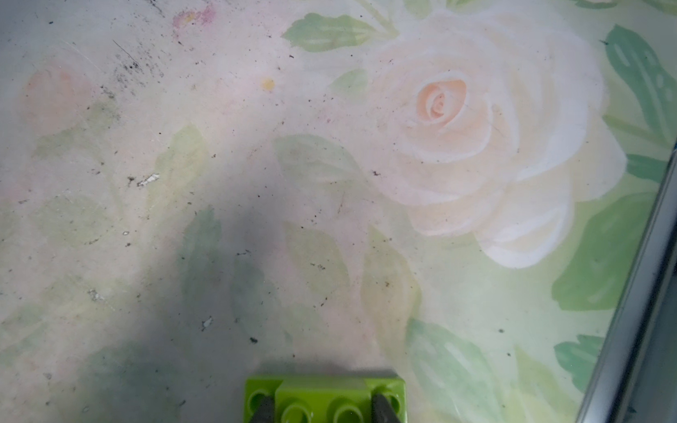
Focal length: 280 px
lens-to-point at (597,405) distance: 113 millimeters
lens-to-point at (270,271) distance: 128 millimeters
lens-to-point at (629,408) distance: 119 millimeters
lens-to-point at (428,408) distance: 109 millimeters
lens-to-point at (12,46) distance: 178 millimeters
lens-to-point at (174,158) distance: 150 millimeters
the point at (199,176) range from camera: 146 millimeters
